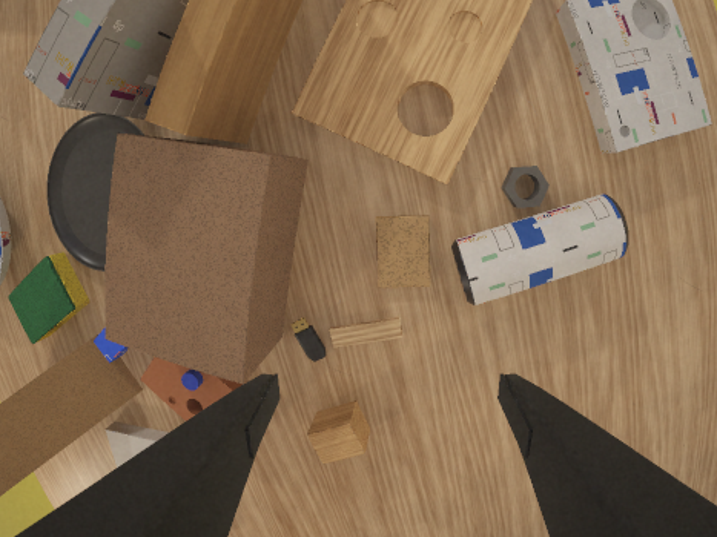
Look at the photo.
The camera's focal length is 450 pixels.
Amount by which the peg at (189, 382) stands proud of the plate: 10 mm
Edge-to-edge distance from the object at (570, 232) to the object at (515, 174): 6 mm
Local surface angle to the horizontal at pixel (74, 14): 0 deg
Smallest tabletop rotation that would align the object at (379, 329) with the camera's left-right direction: 12 deg
